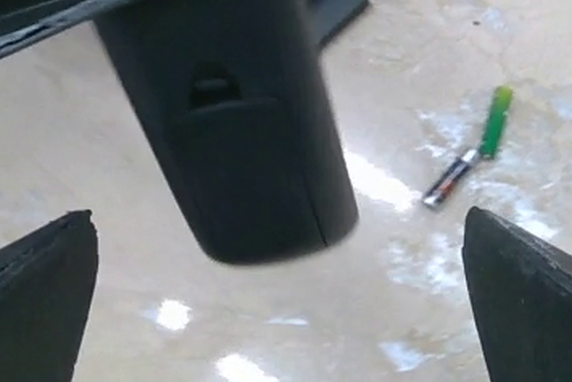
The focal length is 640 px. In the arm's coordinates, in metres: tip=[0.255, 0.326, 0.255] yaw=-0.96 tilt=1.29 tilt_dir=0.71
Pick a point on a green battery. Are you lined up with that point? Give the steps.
Green battery: at (501, 99)
Where the gripper would land if lowered vertically: (298, 240)
Offset right in the image: about 0.059 m
Offset up in the image: about 0.127 m
Image right, in the arm's axes = (cos(yaw), sin(yaw)) = (cos(-0.96), sin(-0.96)) = (0.574, -0.819)
Image up, in the arm's axes = (-sin(yaw), cos(yaw)) = (0.819, 0.574)
Move = offset right * image right + offset up * image up = 0.059 * (0.574, -0.819) + 0.127 * (0.819, 0.574) = (0.138, 0.025) m
Target = tip + move = (0.255, 0.326) + (0.138, 0.025) = (0.393, 0.351) m
Length of the move = sqrt(0.138^2 + 0.025^2) = 0.140 m
Lined up (within 0.02 m)? 0.140 >= 0.02, so no
